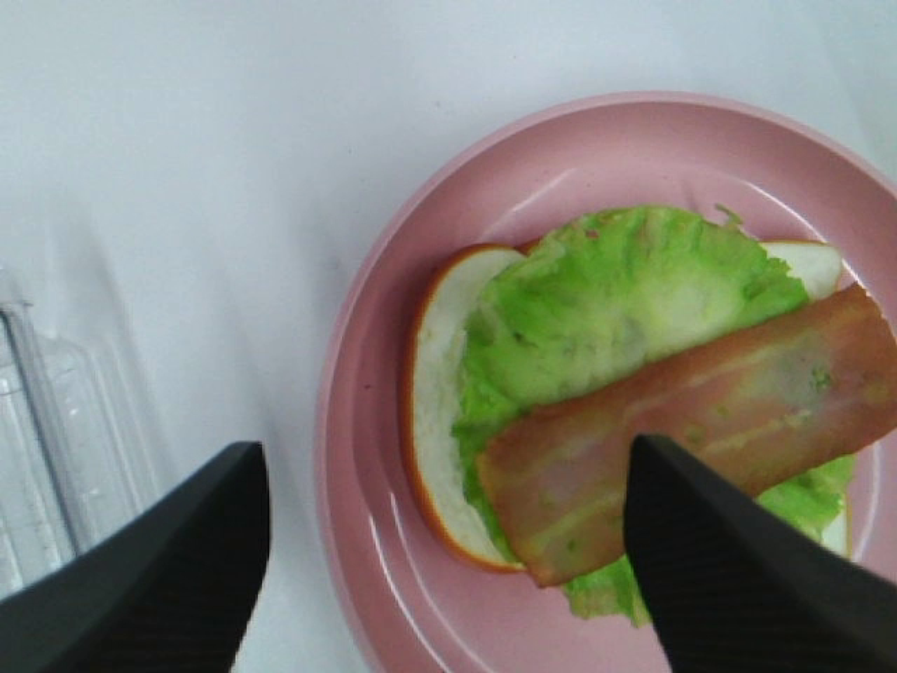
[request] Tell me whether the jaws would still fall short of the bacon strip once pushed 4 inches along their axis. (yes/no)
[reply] No
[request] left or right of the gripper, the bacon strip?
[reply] right
